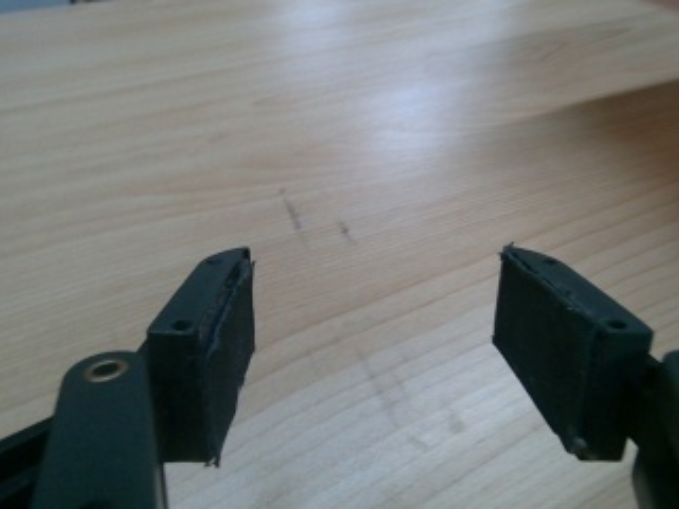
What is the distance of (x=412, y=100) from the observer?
0.30 m

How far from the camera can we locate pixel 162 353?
0.07 m

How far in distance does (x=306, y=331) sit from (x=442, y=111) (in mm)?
179

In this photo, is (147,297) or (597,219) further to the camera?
(597,219)

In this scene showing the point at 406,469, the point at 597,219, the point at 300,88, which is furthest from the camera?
the point at 300,88

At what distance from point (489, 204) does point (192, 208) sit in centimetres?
15.3

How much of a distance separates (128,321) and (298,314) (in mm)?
70

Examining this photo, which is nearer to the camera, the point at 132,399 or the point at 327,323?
the point at 132,399

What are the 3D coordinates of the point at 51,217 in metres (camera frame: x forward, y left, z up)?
(0.219, 0.140, 0.018)

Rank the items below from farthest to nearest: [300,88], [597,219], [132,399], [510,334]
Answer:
[300,88] → [597,219] → [510,334] → [132,399]

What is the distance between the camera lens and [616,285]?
21.6 centimetres

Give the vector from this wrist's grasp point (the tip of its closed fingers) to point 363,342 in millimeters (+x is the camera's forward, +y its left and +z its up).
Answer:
(76, -3, -29)

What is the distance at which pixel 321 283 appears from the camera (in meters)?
0.21

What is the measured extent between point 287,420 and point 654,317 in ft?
0.55

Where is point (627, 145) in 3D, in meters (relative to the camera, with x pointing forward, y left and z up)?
(0.285, -0.176, 0.067)

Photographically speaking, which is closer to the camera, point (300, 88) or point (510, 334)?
point (510, 334)

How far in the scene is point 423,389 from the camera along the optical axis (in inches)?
7.03

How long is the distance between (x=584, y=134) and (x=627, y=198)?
57 millimetres

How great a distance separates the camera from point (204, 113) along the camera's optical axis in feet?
0.91

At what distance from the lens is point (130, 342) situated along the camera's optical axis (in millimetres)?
182

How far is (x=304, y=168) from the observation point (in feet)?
0.83

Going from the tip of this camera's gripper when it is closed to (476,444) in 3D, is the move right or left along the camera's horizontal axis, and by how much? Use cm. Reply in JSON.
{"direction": "right", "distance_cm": 4.2}

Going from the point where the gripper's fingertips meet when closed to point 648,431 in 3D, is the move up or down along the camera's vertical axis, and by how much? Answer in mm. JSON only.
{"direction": "down", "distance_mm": 18}

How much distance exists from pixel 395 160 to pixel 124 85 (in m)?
0.18

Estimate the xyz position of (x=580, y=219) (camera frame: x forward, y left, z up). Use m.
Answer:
(0.241, -0.125, 0.018)

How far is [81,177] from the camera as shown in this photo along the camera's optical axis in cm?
23.7

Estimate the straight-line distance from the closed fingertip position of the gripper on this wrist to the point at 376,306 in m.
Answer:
0.09
